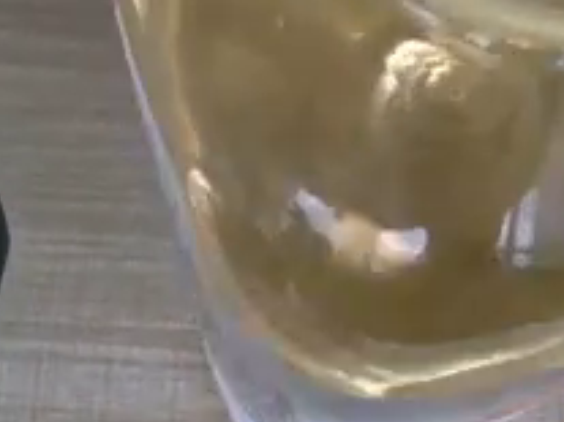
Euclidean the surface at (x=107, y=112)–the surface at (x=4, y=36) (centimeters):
3.4
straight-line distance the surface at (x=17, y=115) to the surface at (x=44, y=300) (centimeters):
4.7
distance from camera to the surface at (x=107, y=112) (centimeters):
21.6
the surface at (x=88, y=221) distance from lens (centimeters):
20.6
